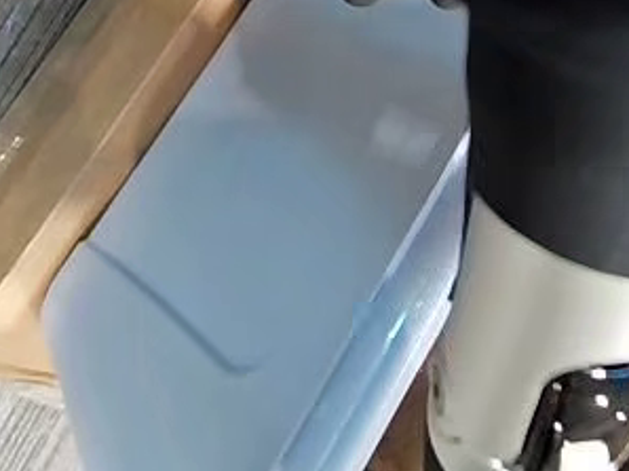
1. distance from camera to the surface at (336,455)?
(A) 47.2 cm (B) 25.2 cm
B
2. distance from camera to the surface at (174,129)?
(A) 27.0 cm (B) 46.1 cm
B
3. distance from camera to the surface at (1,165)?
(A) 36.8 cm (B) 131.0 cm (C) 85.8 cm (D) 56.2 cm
D
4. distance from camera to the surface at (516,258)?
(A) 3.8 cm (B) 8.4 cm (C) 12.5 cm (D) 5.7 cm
B
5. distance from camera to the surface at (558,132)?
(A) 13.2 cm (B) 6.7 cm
B
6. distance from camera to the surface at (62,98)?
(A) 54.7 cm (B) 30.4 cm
A
